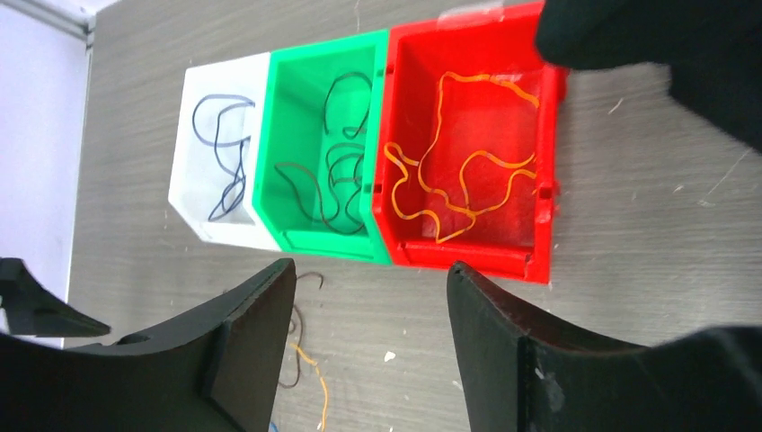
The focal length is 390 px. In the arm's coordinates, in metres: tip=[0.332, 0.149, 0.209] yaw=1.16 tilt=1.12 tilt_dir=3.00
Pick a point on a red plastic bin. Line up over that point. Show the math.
Red plastic bin: at (499, 117)
Spot straight below the gripper: (485, 280)
Gap right in the picture ≈ 0.020 m
Gap up in the picture ≈ 0.133 m
Picture right, in the arm's axes = (cos(yaw), sin(yaw)) = (cos(1.16), sin(1.16)) = (0.399, 0.917)
Picture up, in the arm's axes = (-sin(yaw), cos(yaw)) = (-0.917, 0.399)
Move = gap right × picture right + gap up × picture up = 0.020 × (0.399, 0.917) + 0.133 × (-0.917, 0.399) = (-0.114, 0.071) m
Goal = tip + move = (0.332, 0.149) + (-0.114, 0.071) = (0.218, 0.220) m
Distance to move = √((-0.114)² + 0.071²) = 0.134 m
Lined up to begin with (within 0.02 m)? 0.134 ≥ 0.02, so no
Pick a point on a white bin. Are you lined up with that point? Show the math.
White bin: at (236, 76)
Spot straight below the gripper: (485, 280)
Gap right in the picture ≈ -0.217 m
Gap up in the picture ≈ 0.202 m
Picture right, in the arm's axes = (cos(yaw), sin(yaw)) = (cos(1.16), sin(1.16)) = (0.399, 0.917)
Picture up, in the arm's axes = (-sin(yaw), cos(yaw)) = (-0.917, 0.399)
Move = gap right × picture right + gap up × picture up = -0.217 × (0.399, 0.917) + 0.202 × (-0.917, 0.399) = (-0.272, -0.118) m
Goal = tip + move = (0.332, 0.149) + (-0.272, -0.118) = (0.060, 0.031) m
Distance to move = √((-0.272)² + (-0.118)²) = 0.296 m
Lined up (within 0.02 m)? 0.296 ≥ 0.02, so no
